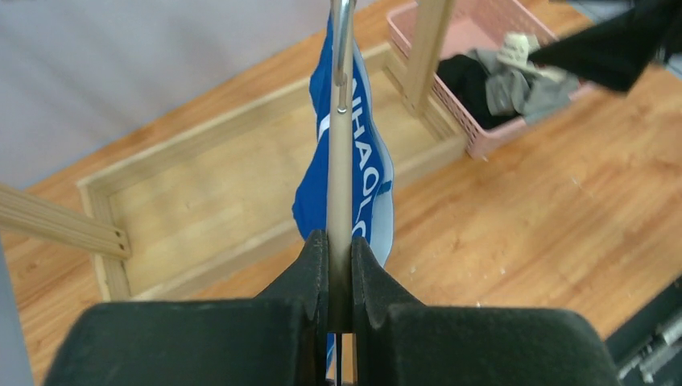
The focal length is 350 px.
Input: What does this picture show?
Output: A wrist or gripper camera looks down past dark gripper fingers at a pale rod with blue fabric behind it, above a wooden frame and a basket of cloth items on a wood-look surface.
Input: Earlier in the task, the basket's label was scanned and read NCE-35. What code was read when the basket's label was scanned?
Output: NCE-35
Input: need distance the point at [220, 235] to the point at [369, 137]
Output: 39.4 cm.
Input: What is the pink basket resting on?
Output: The wood-look surface
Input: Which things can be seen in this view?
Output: Gripper fingers, pale rod, blue fabric with white lettering, wooden frame, pink basket, dark and grey cloth items
